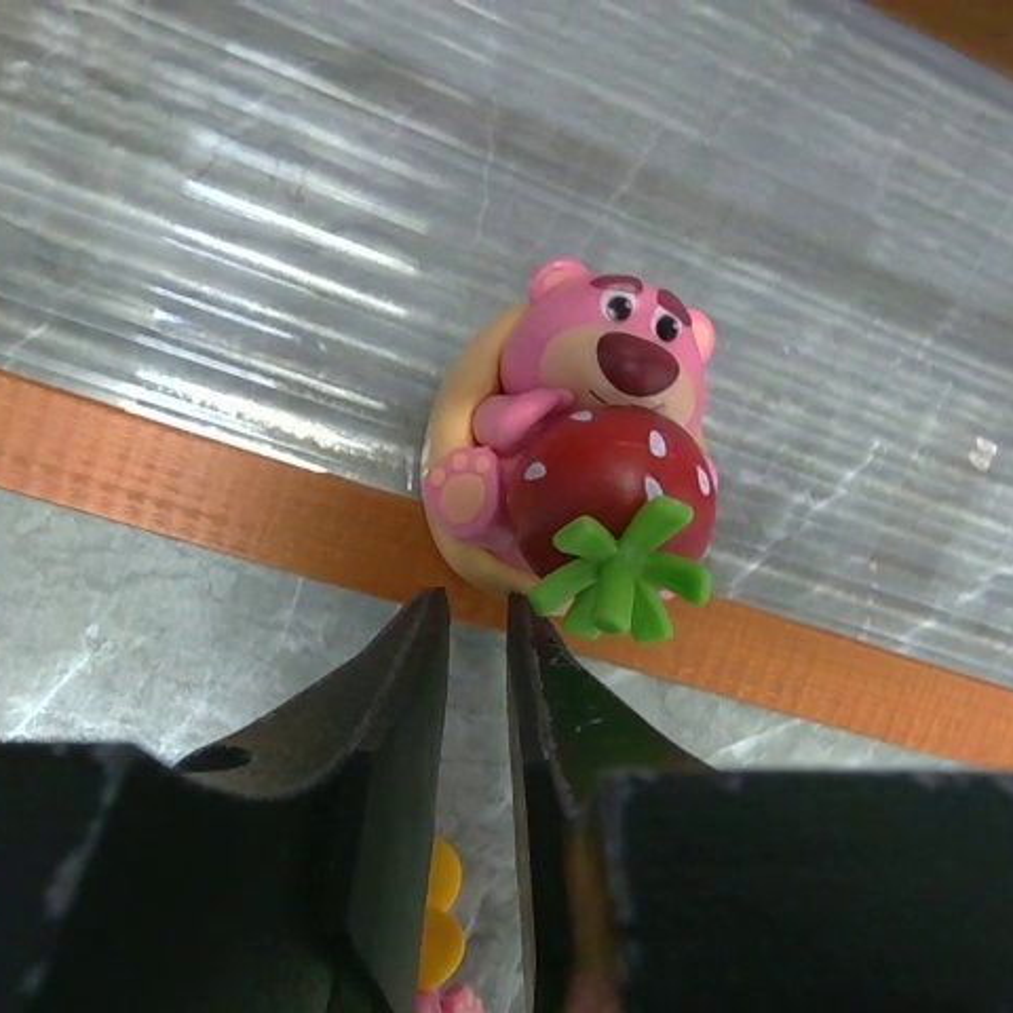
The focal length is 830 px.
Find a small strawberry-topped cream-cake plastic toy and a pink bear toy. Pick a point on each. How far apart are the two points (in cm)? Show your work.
Small strawberry-topped cream-cake plastic toy: pixel (570, 484), depth ≈ 13.2 cm
Pink bear toy: pixel (600, 338), depth ≈ 14.6 cm
Difference in the image plane ≈ 2.7 cm
Depth difference = 14.6 − 13.2 = 1.4 cm
Distance = √(difference in the image plane² + depth difference²) = √(2.7² + 1.4²) = 3.0 cm
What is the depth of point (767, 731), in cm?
20.6
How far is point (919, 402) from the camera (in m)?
0.216
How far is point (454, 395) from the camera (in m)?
0.159
